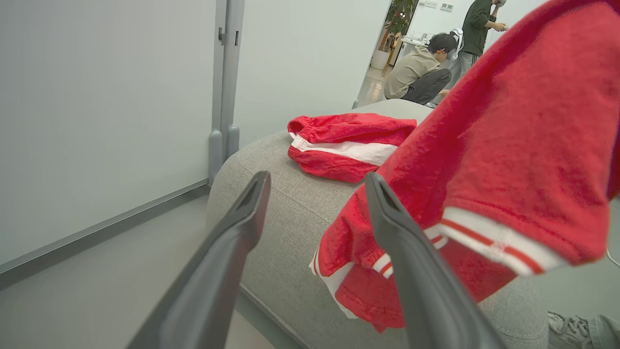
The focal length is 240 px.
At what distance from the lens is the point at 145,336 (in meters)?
0.049

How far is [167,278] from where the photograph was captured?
51.4cm

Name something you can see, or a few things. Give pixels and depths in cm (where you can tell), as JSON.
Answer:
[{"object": "shoe", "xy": [567, 325]}, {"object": "standing person", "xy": [479, 23], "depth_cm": 223.7}, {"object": "crouching person", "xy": [421, 68], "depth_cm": 200.9}]

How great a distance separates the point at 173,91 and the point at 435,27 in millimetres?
3549

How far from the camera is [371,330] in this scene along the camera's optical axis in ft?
0.960

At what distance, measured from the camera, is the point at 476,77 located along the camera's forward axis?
128mm

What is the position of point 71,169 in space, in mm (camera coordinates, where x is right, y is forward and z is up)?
(-446, 419, -7)

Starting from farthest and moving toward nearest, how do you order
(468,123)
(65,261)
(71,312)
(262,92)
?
(262,92) → (65,261) → (71,312) → (468,123)

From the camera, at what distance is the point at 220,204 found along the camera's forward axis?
0.408 meters

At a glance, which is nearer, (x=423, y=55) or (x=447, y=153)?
(x=447, y=153)

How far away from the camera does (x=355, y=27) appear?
1.036 meters

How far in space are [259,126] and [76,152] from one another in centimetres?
49.3

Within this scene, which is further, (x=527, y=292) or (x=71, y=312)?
(x=71, y=312)

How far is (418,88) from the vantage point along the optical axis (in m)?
1.989

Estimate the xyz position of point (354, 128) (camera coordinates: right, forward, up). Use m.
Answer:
(0.067, 0.356, 0.057)

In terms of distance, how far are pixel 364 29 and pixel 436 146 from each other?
1.173 m

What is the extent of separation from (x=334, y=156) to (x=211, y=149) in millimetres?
457

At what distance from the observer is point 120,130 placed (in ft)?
1.521
